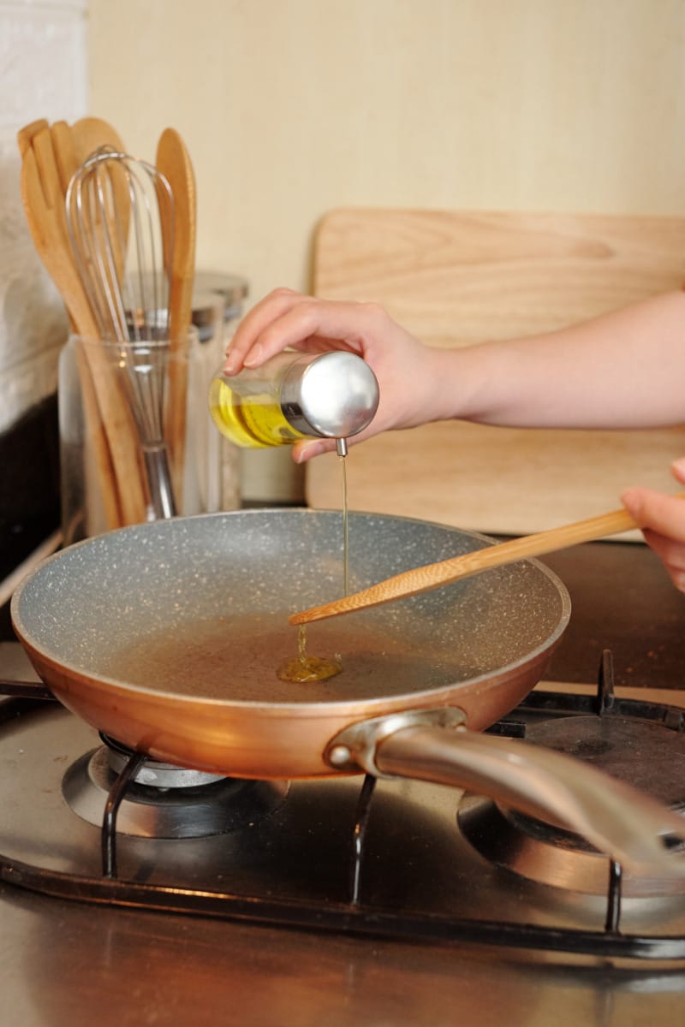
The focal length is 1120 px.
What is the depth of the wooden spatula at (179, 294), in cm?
77.8
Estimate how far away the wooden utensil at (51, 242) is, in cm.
76.5
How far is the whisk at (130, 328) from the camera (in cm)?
78.1
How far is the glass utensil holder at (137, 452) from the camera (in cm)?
78.7
